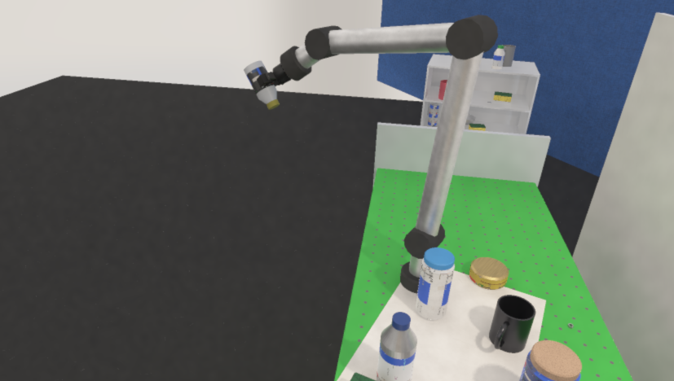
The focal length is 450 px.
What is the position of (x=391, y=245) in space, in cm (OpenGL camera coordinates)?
(14.3, -14.4, -117.1)

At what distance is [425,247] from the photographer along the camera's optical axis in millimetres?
942

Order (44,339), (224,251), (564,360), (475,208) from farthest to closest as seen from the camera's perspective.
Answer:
(224,251), (44,339), (475,208), (564,360)

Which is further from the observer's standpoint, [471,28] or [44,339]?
[44,339]

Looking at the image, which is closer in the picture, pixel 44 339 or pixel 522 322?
pixel 522 322

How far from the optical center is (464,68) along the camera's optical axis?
76.4 cm

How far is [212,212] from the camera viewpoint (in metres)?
2.855

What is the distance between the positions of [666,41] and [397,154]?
31.55 inches

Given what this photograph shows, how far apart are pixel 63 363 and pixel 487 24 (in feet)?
6.483

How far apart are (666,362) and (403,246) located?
66.2 cm

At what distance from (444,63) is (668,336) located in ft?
5.850

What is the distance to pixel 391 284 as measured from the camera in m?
1.033

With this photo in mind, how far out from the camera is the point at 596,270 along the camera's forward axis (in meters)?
1.442

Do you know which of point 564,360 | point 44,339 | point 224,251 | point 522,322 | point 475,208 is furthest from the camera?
point 224,251

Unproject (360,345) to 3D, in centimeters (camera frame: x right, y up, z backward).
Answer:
(4.6, -30.2, -86.8)

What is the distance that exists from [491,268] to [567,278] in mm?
200

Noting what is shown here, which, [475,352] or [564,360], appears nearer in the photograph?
[564,360]

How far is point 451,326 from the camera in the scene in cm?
92.0

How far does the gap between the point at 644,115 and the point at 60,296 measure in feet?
8.085

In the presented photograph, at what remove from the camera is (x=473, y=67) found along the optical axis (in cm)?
76.4

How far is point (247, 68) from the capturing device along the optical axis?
1.072m

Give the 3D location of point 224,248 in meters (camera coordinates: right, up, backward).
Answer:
(-0.633, -0.328, -2.512)

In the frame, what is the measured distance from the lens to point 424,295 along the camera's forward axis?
2.984ft
